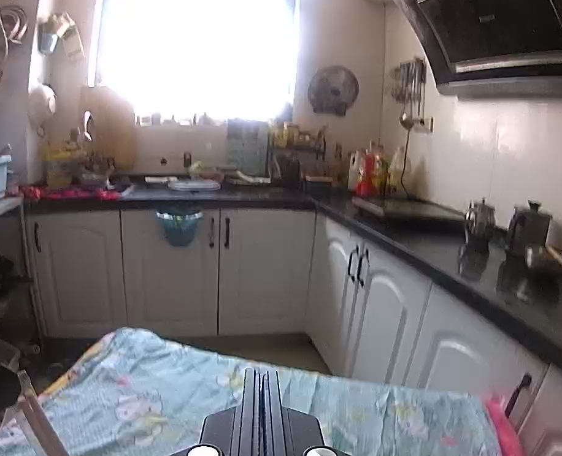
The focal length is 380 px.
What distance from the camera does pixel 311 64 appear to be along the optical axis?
201.7 centimetres

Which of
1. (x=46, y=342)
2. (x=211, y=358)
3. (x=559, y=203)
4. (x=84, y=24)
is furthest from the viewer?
(x=84, y=24)

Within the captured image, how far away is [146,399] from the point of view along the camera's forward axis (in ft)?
1.745

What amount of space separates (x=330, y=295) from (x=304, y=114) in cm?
107.7

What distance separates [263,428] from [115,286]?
156.6 centimetres

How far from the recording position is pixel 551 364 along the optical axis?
0.477m

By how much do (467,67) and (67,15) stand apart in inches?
75.86

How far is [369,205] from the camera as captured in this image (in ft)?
4.365

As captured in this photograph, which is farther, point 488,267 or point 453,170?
point 453,170

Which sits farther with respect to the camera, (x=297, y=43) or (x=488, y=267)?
(x=297, y=43)

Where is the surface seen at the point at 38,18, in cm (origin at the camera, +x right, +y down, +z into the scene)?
(-113.5, -109.1, 135.1)

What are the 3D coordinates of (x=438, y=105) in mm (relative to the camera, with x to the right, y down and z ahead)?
(753, -609, 1638)

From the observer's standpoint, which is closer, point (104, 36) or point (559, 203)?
point (559, 203)

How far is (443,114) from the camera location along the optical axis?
1606 millimetres

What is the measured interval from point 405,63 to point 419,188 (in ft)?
2.351

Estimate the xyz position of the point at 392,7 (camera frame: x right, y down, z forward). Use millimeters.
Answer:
(684, -1369, 1947)

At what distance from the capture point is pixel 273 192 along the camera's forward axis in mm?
1718

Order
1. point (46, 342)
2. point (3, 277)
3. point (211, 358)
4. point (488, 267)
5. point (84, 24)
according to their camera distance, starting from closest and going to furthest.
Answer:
point (211, 358) → point (488, 267) → point (3, 277) → point (46, 342) → point (84, 24)

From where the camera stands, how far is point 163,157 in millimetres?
1950

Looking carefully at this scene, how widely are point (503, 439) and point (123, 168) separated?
1959 mm

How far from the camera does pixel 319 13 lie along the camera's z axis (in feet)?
6.482

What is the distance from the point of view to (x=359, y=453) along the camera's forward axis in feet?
1.472

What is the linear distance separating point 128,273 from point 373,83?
5.575 feet
